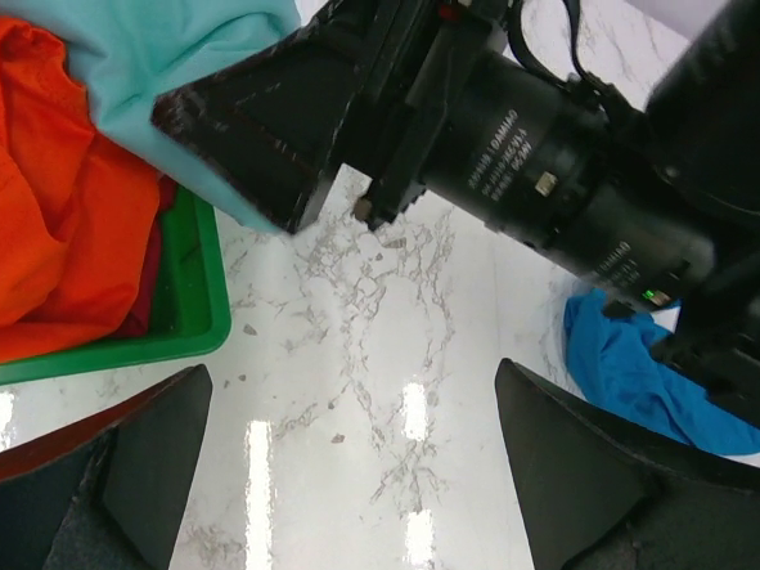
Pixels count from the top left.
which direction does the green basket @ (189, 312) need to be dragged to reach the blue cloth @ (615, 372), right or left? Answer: right
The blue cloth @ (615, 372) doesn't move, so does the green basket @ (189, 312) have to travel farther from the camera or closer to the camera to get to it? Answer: farther
